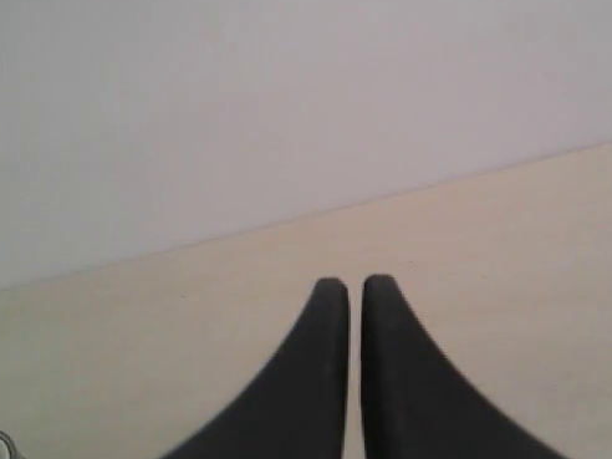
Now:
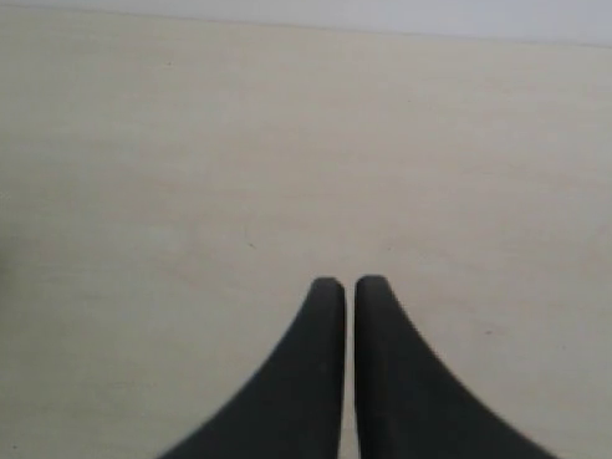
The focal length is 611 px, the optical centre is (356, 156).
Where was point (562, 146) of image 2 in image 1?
[569, 263]
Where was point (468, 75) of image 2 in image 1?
[462, 219]
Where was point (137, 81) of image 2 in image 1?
[163, 325]
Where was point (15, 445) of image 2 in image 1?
out of view
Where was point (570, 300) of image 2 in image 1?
out of view
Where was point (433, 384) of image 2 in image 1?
on the gripper
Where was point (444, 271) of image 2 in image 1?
hidden
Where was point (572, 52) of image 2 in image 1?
[552, 167]
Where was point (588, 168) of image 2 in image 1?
[600, 278]
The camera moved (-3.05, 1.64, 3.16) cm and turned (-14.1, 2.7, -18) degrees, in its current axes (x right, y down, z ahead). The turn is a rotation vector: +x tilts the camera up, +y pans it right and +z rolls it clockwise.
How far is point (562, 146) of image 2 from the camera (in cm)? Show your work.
Same point in image 1: (569, 263)
Lens distortion: small
With the camera's turn undone = (569, 263) rotated by (14.1, -2.7, 18) degrees = (514, 167)
Parallax in x = 514 − 562 = -48 px
Pixels from centre = 514 − 356 = 158 px
Depth = (focal length × move right − pixels from centre × move ahead) ÷ parallax = (611 × (-3.05) − 158 × 3.16) ÷ (-48) = (-1863.55 − 499.28) ÷ (-48) = -2362.83 ÷ (-48) = 49.2 cm
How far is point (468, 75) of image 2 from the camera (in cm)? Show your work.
Same point in image 1: (462, 219)
Lens distortion: small
With the camera's turn undone = (462, 219) rotated by (14.1, -2.7, 18) degrees = (432, 96)
Parallax in x = 432 − 468 = -36 px
Pixels from centre = 432 − 356 = 76 px
Depth = (focal length × move right − pixels from centre × move ahead) ÷ parallax = (611 × (-3.05) − 76 × 3.16) ÷ (-36) = (-1863.55 − 240.16) ÷ (-36) = -2103.71 ÷ (-36) = 58.4 cm
